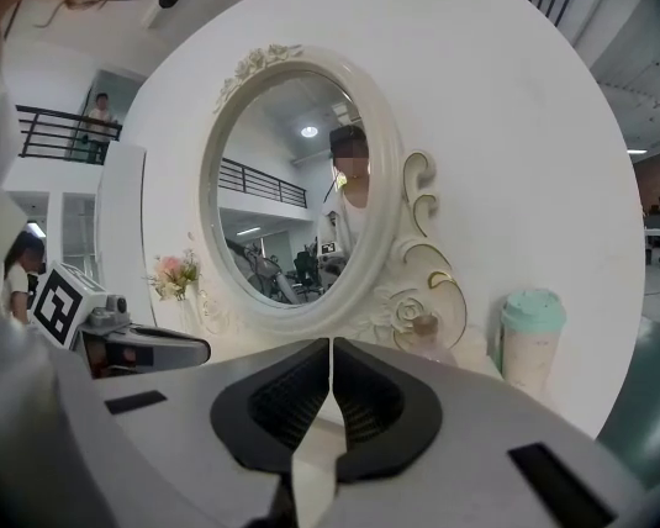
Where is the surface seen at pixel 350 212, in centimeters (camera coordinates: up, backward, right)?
(8.8, -31.0, 3.6)

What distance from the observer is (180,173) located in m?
0.488

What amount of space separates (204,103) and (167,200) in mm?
371

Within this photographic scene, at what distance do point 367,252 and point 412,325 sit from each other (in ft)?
0.422

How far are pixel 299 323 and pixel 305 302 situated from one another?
4.3cm

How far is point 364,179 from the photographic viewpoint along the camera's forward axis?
0.286 metres

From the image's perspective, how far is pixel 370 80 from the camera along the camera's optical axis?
22.7 cm

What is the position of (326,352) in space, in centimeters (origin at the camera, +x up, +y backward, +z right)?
(-5.0, -10.1, -0.2)

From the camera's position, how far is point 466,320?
227 millimetres

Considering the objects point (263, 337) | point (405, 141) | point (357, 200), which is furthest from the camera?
point (263, 337)

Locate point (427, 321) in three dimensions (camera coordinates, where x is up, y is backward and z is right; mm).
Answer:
(-84, -245, 139)

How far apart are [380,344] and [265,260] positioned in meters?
0.288

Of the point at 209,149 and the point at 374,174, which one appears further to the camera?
the point at 209,149

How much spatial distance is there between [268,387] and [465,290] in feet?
0.912

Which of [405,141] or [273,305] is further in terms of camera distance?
[273,305]

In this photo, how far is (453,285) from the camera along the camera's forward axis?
0.229 meters

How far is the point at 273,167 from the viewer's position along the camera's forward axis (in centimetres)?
37.6

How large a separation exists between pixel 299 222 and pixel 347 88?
0.264 meters

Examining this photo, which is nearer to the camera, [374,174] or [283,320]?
[374,174]

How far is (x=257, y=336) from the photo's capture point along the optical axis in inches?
15.92

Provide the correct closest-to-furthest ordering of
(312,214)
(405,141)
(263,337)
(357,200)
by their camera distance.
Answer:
(405,141) < (357,200) < (312,214) < (263,337)

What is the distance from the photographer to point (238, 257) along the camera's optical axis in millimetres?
436

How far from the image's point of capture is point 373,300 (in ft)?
0.929
